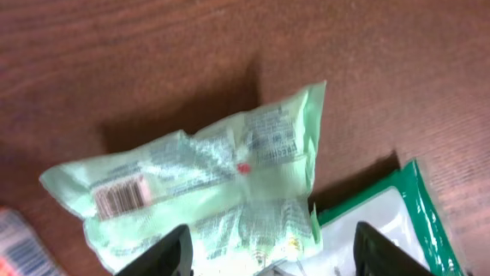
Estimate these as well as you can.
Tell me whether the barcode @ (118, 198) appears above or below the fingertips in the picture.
In the picture, the barcode @ (118, 198) is above the fingertips.
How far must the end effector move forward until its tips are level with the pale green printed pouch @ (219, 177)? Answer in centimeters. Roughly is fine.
Still 3 cm.
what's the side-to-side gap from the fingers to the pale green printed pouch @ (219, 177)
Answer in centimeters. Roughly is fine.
I'd say 2 cm left.
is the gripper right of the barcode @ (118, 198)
Yes.
